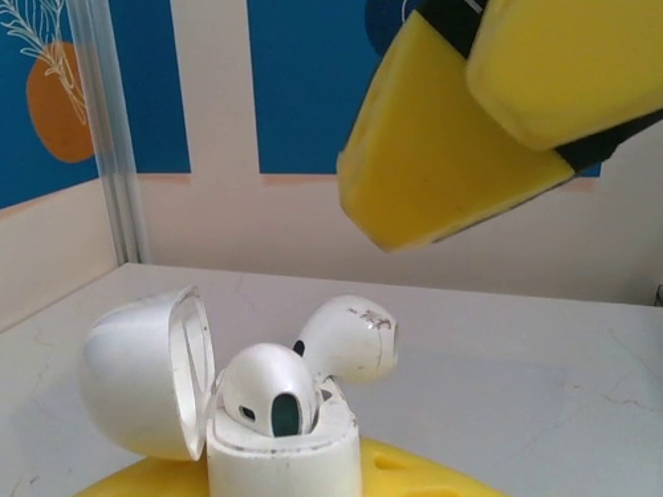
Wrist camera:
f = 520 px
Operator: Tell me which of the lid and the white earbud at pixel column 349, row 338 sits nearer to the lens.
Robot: lid
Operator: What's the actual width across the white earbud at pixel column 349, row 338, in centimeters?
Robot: 1.6
